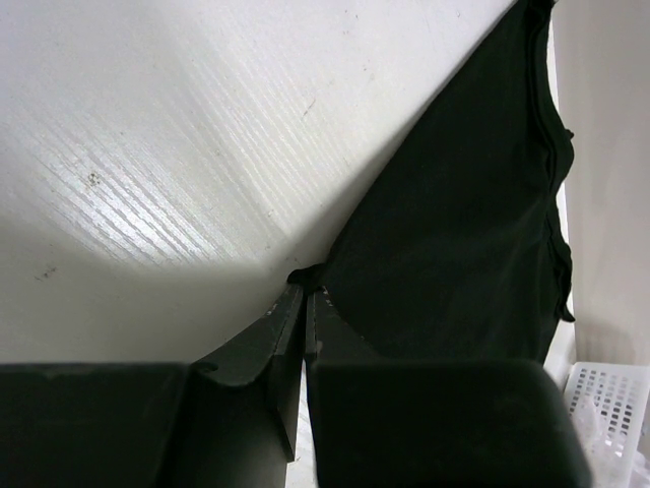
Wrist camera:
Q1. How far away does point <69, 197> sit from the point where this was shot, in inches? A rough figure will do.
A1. 4 inches

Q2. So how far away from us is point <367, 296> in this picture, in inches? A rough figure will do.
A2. 7 inches

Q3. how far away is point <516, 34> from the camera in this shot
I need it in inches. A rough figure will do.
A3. 10 inches

